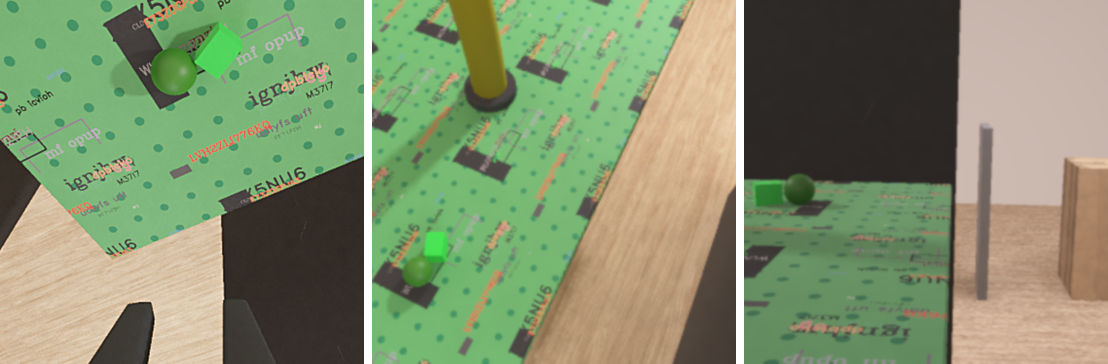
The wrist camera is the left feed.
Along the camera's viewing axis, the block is 32.9 cm out.
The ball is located 24.8 cm from the end effector's fingertips.
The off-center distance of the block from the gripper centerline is 0.5 cm right.
